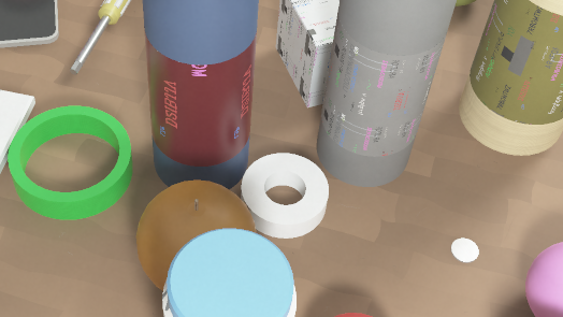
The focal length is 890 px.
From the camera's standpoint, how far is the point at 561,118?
0.71 m

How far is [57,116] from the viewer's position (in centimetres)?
70.1

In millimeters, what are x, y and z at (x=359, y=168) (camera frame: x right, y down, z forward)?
(60, 7, 692)

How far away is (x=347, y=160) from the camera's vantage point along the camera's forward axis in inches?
27.16

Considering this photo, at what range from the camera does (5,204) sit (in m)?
0.68

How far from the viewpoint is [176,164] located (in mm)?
666

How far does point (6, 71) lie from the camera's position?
2.487ft

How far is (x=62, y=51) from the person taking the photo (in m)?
0.78

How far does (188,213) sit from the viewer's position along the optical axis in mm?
591

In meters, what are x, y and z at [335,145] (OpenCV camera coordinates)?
(0.042, -0.010, 0.687)

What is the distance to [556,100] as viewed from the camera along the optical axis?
68.7 centimetres
